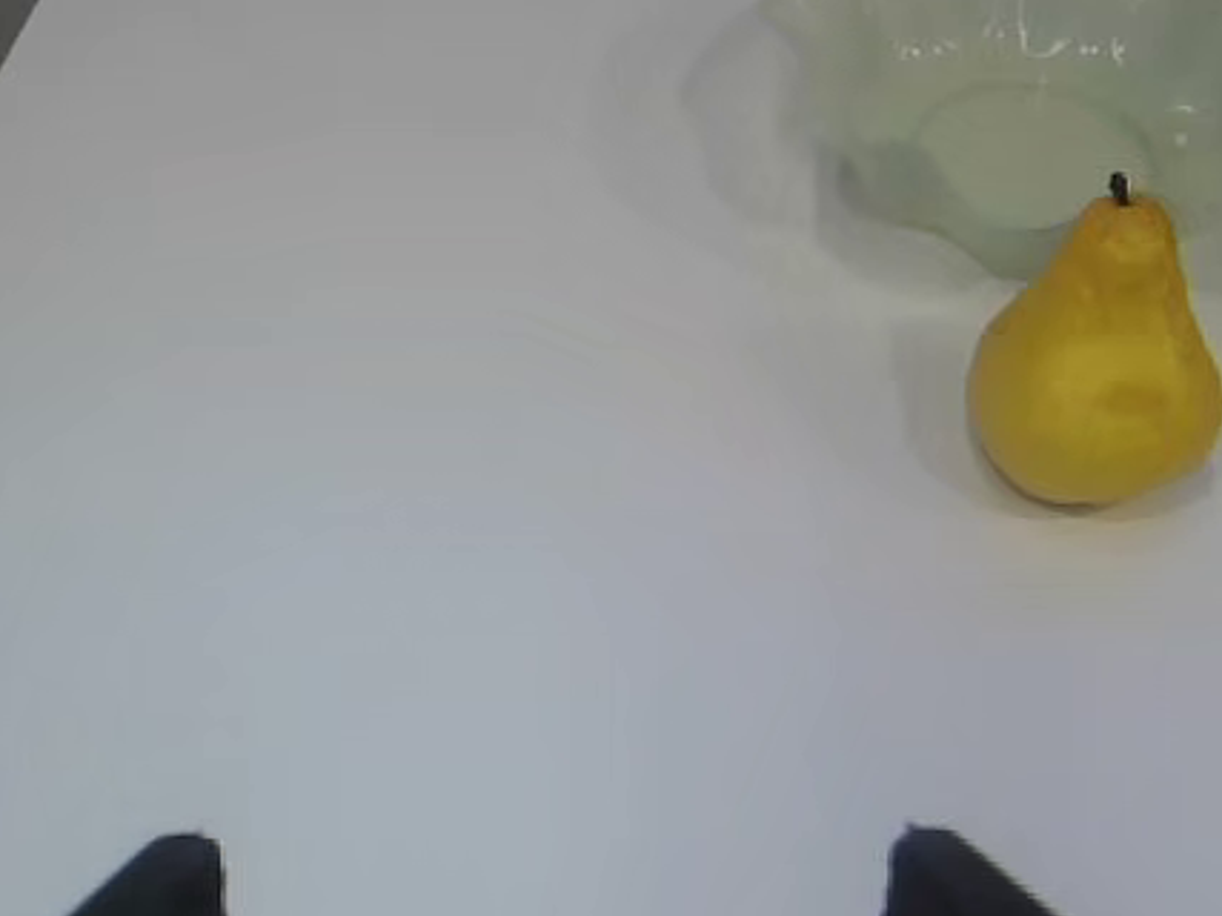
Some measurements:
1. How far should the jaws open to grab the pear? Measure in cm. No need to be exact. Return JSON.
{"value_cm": 7}
